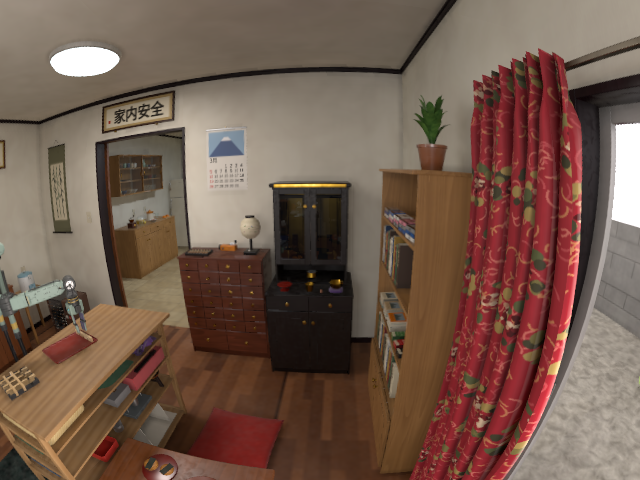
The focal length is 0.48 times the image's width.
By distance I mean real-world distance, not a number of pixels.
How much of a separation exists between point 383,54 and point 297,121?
853 millimetres

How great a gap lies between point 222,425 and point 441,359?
4.507 ft

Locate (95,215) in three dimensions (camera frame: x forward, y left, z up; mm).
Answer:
(2571, 2327, 254)

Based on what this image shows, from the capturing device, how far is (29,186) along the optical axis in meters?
2.347

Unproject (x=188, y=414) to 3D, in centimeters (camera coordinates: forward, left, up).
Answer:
(172.8, 90.2, -119.7)

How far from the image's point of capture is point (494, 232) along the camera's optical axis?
1.942 ft

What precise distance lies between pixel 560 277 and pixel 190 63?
7.908 feet

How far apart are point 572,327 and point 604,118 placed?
511 mm

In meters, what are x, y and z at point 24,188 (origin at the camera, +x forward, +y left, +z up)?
(2.272, 3.345, 0.583)

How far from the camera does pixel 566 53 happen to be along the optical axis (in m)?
0.448

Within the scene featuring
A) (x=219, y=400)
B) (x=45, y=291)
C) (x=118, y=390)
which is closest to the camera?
(x=45, y=291)

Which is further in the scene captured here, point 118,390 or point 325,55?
point 325,55

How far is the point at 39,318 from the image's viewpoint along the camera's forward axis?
247.3 centimetres

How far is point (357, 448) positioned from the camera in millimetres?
1522

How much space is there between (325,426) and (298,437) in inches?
7.70

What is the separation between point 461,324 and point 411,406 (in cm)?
61.8

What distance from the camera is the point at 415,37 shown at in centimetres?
150.0

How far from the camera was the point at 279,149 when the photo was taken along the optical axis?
2.356m

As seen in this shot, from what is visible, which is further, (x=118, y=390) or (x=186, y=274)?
(x=186, y=274)

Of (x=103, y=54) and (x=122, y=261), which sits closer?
(x=103, y=54)

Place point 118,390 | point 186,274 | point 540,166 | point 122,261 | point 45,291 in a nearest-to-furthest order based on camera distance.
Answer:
point 540,166 → point 45,291 → point 118,390 → point 186,274 → point 122,261

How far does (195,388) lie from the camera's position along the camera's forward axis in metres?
2.007

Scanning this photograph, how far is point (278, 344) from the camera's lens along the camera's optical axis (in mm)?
2196
